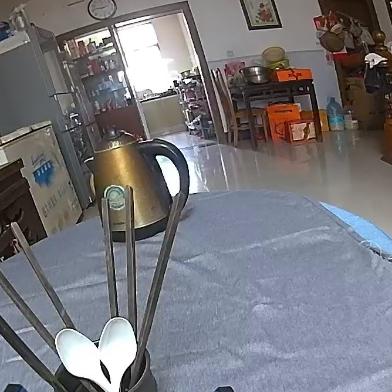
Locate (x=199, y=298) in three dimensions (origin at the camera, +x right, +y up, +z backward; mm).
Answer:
(7, -142, -490)

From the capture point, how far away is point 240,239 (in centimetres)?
64.9

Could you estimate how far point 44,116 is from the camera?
294.3 centimetres

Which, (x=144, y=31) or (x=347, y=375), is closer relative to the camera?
(x=347, y=375)

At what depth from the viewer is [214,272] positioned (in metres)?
0.554

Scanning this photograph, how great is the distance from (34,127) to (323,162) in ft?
8.186

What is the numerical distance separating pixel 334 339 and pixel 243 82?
4.137 meters

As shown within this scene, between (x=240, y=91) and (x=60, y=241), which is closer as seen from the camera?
(x=60, y=241)

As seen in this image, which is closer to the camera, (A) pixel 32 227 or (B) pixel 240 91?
(A) pixel 32 227

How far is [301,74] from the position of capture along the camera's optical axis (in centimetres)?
400.7

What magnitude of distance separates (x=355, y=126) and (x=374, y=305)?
4.763m

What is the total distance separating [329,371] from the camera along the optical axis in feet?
1.071

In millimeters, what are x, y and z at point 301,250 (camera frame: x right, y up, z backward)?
(174, -80, -574)

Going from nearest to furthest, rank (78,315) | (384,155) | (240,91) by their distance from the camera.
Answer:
(78,315), (384,155), (240,91)

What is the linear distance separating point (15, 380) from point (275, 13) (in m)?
5.156

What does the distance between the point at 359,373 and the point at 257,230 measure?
1.244 feet

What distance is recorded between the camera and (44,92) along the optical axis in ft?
9.462

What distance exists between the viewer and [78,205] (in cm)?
297.3

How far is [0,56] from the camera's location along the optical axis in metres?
2.723

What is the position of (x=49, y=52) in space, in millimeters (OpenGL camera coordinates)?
(-1277, 1450, -3089)

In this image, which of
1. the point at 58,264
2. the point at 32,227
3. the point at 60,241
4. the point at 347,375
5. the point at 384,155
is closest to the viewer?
the point at 347,375

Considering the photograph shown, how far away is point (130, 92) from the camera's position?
15.528 ft

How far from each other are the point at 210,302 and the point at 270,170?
2890mm
